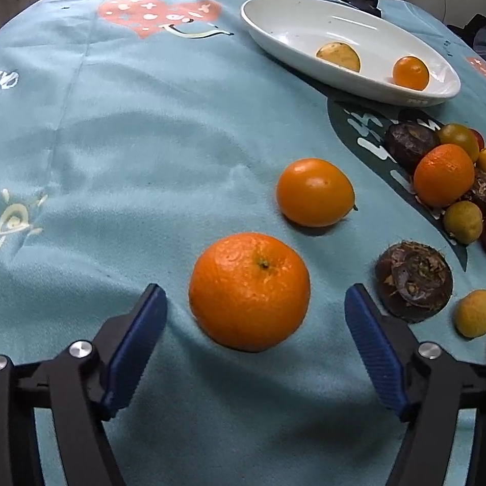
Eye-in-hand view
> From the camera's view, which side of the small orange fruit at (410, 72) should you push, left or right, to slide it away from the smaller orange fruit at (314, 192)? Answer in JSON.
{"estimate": "left"}
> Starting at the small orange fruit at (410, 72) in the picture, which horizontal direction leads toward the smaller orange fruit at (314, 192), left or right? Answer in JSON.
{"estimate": "left"}
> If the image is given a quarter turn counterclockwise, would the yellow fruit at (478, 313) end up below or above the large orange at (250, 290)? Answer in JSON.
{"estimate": "above"}
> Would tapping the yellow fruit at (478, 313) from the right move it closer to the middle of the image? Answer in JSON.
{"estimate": "yes"}
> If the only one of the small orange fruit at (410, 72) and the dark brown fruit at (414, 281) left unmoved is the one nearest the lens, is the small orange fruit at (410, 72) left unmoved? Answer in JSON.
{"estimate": "no"}
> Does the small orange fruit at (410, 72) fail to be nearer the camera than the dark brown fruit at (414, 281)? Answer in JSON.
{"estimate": "yes"}
